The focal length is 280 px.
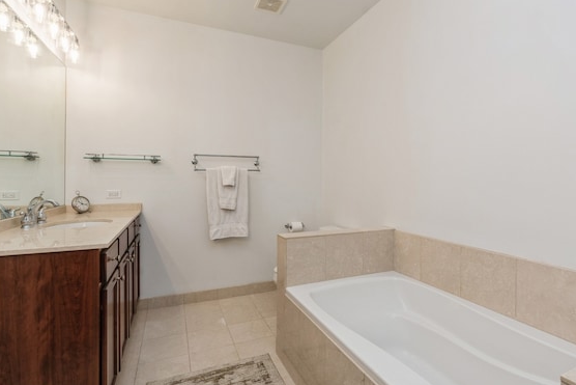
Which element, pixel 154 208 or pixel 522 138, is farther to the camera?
pixel 154 208

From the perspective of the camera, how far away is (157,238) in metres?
2.56

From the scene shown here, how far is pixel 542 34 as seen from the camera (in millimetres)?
1144

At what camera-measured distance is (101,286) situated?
1.27 m

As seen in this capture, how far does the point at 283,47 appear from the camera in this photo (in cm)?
289

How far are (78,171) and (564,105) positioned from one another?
305cm

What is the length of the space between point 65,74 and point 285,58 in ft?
6.10

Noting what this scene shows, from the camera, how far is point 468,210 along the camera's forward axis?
148cm

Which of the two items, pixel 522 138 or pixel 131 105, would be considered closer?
pixel 522 138

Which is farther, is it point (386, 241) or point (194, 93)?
point (194, 93)

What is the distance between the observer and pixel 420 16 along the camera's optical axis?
5.81 feet

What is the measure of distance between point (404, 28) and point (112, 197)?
2.58 meters

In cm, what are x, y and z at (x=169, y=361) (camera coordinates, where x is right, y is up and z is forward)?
(-73, -104, 183)

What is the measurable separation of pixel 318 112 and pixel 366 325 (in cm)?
212

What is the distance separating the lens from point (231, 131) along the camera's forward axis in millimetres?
2737

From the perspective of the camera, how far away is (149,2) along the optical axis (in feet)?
7.51

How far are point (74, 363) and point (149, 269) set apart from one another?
138 cm

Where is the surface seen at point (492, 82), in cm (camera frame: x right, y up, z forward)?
(102, 55, 135)

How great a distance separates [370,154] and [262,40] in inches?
62.8

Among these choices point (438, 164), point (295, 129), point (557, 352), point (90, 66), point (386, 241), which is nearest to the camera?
point (557, 352)

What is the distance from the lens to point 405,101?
1.90 metres

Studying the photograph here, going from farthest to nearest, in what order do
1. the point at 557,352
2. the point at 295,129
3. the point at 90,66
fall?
the point at 295,129
the point at 90,66
the point at 557,352

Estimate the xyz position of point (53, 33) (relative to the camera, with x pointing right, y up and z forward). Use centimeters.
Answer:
(-159, 109, 202)
